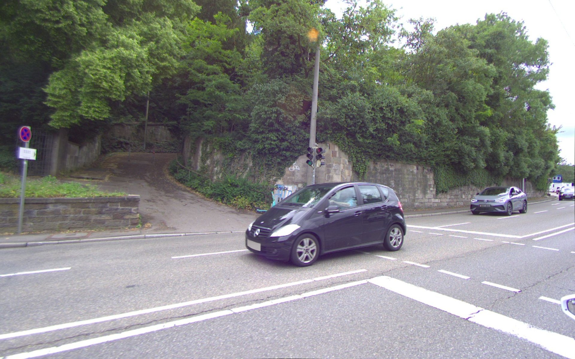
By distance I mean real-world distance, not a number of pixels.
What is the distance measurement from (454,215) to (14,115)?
21.3 metres

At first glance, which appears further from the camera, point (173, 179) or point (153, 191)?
point (173, 179)

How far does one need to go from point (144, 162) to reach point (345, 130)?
1412cm

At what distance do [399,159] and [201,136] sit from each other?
12.1 metres

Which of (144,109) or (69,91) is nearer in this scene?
(69,91)

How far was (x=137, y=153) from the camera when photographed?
79.1ft

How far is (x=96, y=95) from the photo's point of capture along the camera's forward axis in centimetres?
1158

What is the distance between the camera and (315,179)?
14967 millimetres

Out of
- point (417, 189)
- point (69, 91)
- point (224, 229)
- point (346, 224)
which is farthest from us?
point (417, 189)

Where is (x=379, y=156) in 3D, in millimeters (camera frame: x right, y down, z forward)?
(5111, -1382, 16850)

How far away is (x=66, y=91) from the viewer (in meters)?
11.2

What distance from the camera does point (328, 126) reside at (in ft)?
48.4

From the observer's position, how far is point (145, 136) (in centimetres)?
3097

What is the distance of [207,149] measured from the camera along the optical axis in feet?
56.2

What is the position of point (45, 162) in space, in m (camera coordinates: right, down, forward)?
(-11.47, -0.86, 13.82)

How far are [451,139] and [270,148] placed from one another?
1273 cm

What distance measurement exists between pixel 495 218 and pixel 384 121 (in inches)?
277

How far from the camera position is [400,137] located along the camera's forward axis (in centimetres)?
1702

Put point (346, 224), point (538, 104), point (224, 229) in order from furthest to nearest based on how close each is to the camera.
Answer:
point (538, 104) → point (224, 229) → point (346, 224)

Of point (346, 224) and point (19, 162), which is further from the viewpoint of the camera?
point (19, 162)

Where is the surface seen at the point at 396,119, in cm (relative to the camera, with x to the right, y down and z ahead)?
(600, -333, 1650)

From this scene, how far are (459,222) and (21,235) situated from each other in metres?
14.3

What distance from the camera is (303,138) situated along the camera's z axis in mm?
15083
